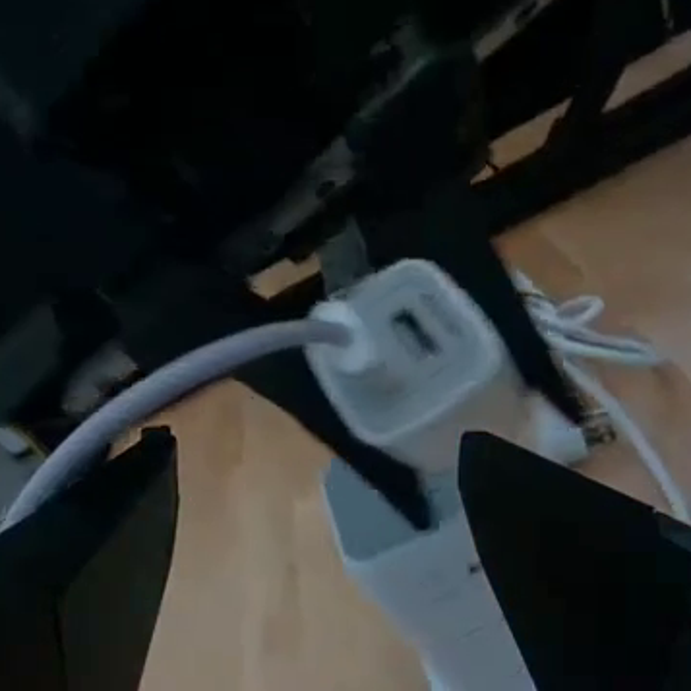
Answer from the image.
Q: The charger seen at [411, 362], left of the hand or right of it?
A: right
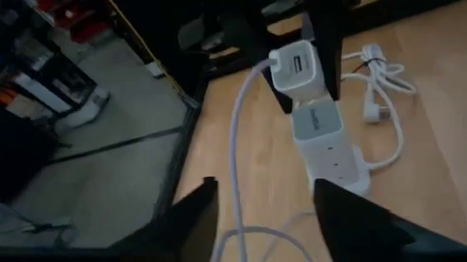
Q: The power tower seen at [325, 140], left of the hand or right of it?
A: right
